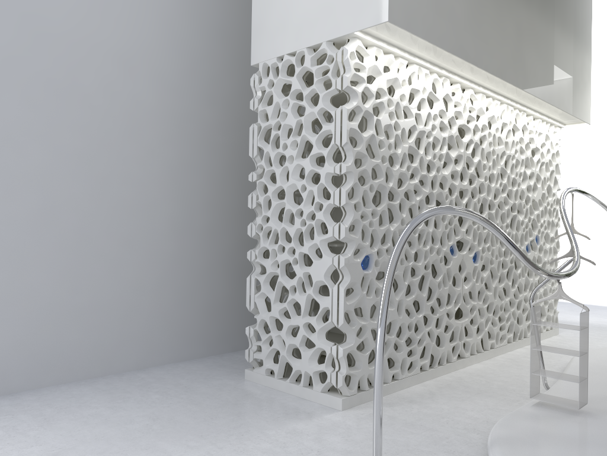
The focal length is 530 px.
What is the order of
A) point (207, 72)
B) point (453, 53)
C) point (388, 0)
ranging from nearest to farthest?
point (388, 0) < point (453, 53) < point (207, 72)

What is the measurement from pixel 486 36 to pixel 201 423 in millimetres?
4476

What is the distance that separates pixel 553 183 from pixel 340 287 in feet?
16.1

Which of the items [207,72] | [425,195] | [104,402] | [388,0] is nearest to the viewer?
[388,0]

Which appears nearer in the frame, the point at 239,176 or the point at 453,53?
the point at 453,53

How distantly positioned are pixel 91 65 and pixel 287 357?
337 cm

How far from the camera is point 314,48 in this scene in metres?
4.72

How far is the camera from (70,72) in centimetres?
497

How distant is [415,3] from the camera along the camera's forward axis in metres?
4.34

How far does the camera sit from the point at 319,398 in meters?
4.50

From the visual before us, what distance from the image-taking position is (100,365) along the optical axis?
5.20 m

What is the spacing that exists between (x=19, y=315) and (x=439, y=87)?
458 centimetres

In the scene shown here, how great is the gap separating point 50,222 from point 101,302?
0.92m

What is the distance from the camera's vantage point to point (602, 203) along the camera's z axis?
6646 millimetres

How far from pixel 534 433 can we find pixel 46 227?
4.35 metres

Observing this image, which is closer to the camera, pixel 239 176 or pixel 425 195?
pixel 425 195

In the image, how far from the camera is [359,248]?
454 cm

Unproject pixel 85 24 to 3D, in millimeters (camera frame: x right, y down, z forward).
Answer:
(-2101, -1964, 5069)

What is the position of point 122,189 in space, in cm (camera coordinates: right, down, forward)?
(-184, -39, 535)

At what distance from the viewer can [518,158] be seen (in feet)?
22.4

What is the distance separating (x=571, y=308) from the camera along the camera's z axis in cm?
1084

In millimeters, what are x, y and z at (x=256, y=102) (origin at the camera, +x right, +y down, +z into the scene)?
(-456, -1230, 5156)
